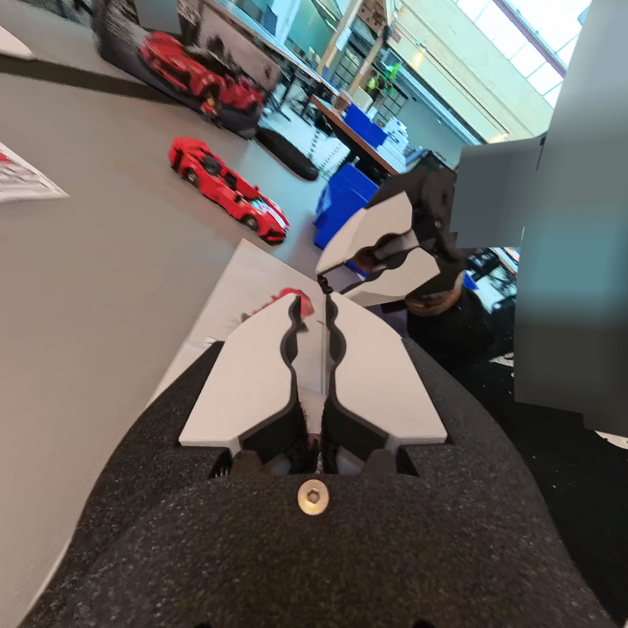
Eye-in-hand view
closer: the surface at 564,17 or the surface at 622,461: the surface at 622,461
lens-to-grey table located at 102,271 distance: 0.19 metres
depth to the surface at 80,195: 0.23 metres
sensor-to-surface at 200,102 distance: 0.50 metres
